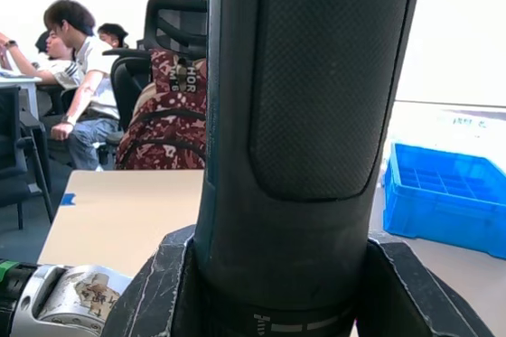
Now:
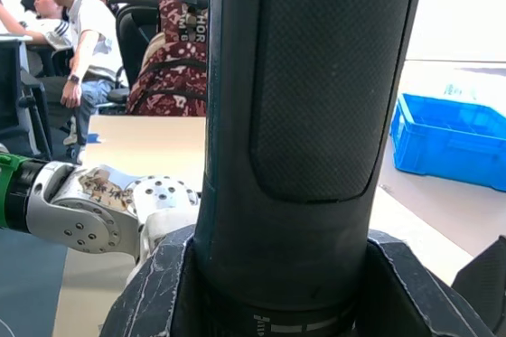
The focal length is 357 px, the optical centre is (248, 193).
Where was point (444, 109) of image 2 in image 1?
[439, 160]
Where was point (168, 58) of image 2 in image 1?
[159, 108]
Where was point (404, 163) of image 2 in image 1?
[392, 225]
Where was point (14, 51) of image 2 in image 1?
[13, 96]
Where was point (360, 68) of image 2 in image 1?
on the gripper
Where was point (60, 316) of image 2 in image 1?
out of view
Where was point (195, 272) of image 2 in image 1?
on the gripper
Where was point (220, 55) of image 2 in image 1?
on the gripper
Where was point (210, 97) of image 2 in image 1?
on the gripper
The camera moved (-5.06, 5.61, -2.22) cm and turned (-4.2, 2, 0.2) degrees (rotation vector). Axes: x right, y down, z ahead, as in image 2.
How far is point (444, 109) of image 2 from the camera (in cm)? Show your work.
Match in image 1: (439, 160)
Lens distortion: small
With the camera's turn undone = (439, 160) rotated by (4.2, -2, -0.2) degrees = (425, 134)
Disparity in y = 134 - 109 = 25 px
Pixels from centre = 134 - 193 = -59 px
Depth = (focal length * move down - pixels from centre * move ahead) / disparity = (357 * 5.61 - (-59) * (-2.22)) / 25 = (2002.77 - 130.98) / 25 = 1871.79 / 25 = 74.9 cm
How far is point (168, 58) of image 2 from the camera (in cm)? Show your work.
Match in image 1: (159, 108)
Lens distortion: small
With the camera's turn undone = (159, 108) rotated by (4.2, -2, -0.2) degrees = (143, 79)
Disparity in x = 143 - 168 = -25 px
Pixels from centre = 143 - 248 = -105 px
Depth = (focal length * move right - pixels from centre * move ahead) / disparity = (357 * (-5.06) - (-105) * (-2.22)) / (-25) = (-1806.42 - 233.1) / (-25) = -2039.52 / (-25) = 81.6 cm
